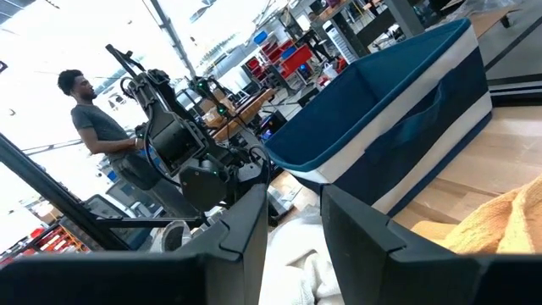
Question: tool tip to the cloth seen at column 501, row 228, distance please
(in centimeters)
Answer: The fingertips are 20.5 cm from the cloth seen at column 501, row 228.

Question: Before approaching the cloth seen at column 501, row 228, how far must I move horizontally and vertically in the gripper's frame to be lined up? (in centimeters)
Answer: To center the cloth seen at column 501, row 228 on the tool axis, the gripper moves 17.1 cm right and 7.5 cm down.

